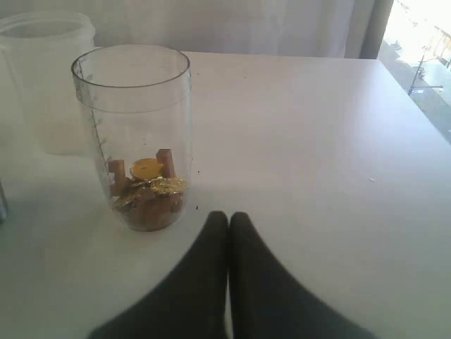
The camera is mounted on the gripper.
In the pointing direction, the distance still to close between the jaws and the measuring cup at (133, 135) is 15.0 centimeters.
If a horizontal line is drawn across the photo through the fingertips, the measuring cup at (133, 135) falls above it.
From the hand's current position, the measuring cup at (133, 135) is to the left.
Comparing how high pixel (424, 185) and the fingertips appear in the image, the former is higher.
